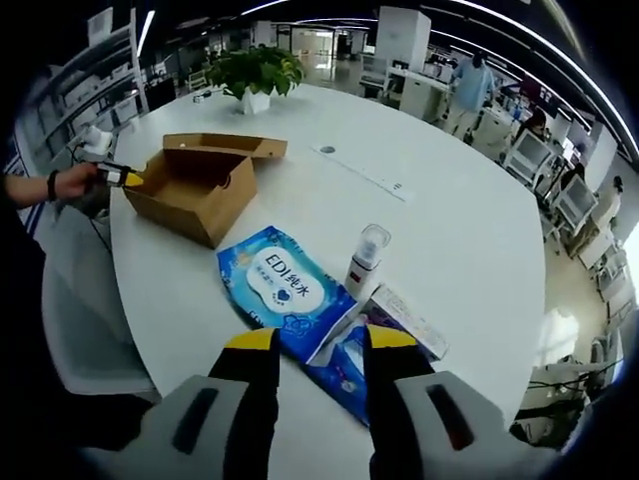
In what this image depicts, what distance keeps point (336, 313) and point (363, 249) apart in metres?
0.082

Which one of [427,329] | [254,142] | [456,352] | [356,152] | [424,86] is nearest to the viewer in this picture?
[427,329]

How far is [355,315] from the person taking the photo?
0.883 ft

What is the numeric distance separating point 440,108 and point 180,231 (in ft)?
11.216

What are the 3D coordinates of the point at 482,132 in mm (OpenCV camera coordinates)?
(1999, -1278, 1771)

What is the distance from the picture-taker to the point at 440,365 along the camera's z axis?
221mm

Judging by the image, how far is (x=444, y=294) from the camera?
29.0 cm

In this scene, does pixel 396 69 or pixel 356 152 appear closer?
pixel 356 152

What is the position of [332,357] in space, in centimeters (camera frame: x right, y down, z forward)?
(1.4, 12.9, 19.9)

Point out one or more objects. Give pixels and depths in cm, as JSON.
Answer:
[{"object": "larger blue wipes pack", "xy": [285, 290], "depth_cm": 24.8}, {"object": "small blue soft pack", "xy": [344, 361], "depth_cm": 18.9}, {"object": "small white spray bottle", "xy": [366, 260], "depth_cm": 21.9}, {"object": "flat white carton", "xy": [412, 323], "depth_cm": 20.6}, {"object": "power strip", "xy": [364, 172], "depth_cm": 47.1}]

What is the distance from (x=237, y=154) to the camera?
35.0 centimetres

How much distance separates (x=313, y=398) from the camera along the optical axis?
20.2cm

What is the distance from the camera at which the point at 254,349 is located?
0.274ft

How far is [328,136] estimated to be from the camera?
1.913ft

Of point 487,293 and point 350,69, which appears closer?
point 487,293

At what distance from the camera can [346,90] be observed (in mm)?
3617

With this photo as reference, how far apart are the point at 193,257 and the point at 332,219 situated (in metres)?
0.259

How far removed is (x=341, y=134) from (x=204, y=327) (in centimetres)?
61.1
